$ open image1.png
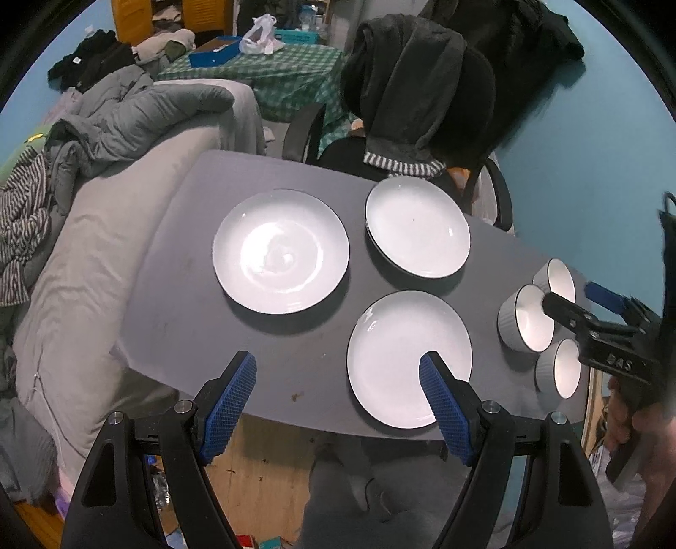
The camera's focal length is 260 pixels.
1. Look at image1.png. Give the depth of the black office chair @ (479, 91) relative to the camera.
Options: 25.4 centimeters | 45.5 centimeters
45.5 centimeters
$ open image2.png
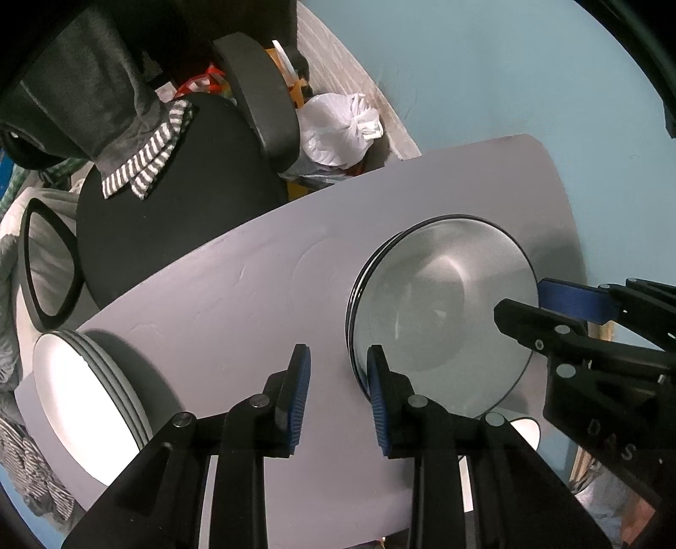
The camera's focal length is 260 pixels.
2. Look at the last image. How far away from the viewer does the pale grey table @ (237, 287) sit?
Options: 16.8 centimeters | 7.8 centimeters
16.8 centimeters
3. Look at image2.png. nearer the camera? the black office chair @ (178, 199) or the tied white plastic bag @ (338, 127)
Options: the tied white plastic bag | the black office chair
the black office chair
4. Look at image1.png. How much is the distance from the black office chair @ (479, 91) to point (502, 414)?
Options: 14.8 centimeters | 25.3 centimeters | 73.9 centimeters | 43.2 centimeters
73.9 centimeters
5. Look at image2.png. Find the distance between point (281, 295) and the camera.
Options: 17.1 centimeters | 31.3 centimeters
17.1 centimeters
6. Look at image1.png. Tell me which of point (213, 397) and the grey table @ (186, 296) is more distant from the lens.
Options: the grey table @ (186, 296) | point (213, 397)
the grey table @ (186, 296)
